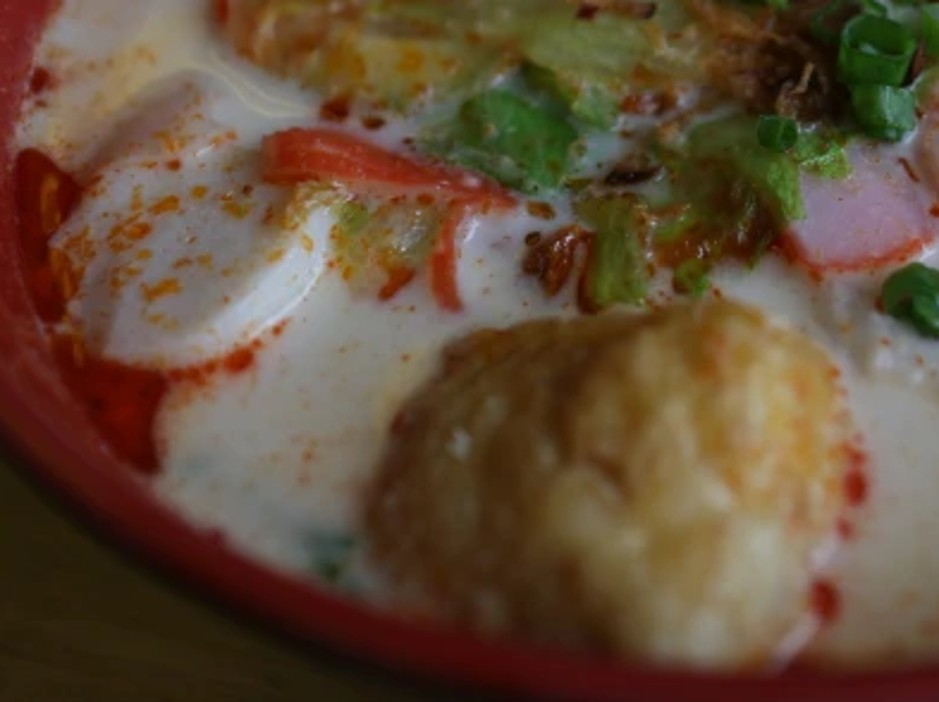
the soup at pixel (806, 146) depth value = 26 cm
the fried tofu puff at pixel (622, 483) depth (from camera) = 22 cm
depth of pixel (727, 94) = 27 cm
estimated depth of pixel (185, 204) = 27 cm
pixel (701, 91) z-depth = 27 cm
estimated 3D distance, the soup at pixel (806, 146) to the fried tofu puff at pixel (622, 483) = 5 cm
depth reading for pixel (863, 32) = 27 cm
measured distance pixel (701, 91) to pixel (185, 204) = 6 cm
